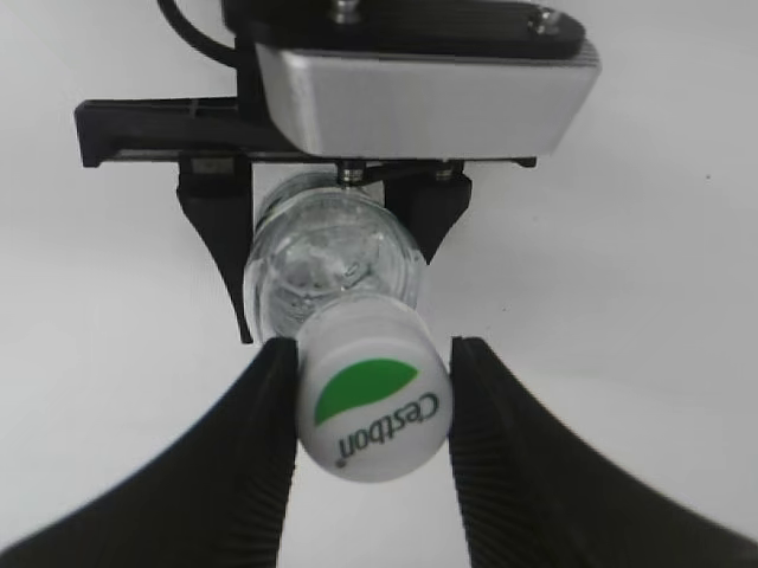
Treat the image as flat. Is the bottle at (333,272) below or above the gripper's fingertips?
In the image, the bottle at (333,272) is above the gripper's fingertips.
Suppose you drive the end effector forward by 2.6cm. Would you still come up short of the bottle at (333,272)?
Yep.
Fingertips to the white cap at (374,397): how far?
Around 1.0cm, I'd say.
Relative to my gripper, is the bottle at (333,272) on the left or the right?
Hmm, left.
